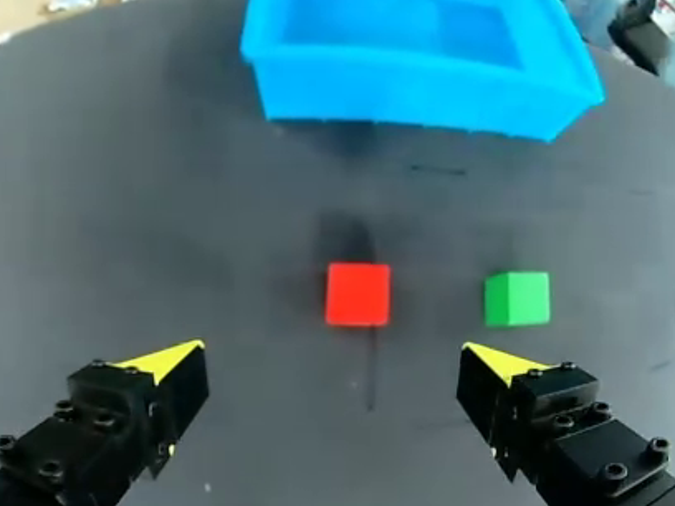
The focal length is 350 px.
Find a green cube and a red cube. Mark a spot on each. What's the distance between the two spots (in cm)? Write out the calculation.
Green cube: pixel (517, 298), depth ≈ 17.3 cm
Red cube: pixel (356, 295), depth ≈ 16.9 cm
Gap across the image ≈ 9.1 cm
Depth gap = 17.3 − 16.9 = 0.4 cm
Distance = √(gap across the image² + depth gap²) = √(9.1² + 0.4²) = 9.1 cm
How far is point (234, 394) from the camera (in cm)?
17.7
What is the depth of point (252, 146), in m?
0.222
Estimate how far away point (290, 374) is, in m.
0.182
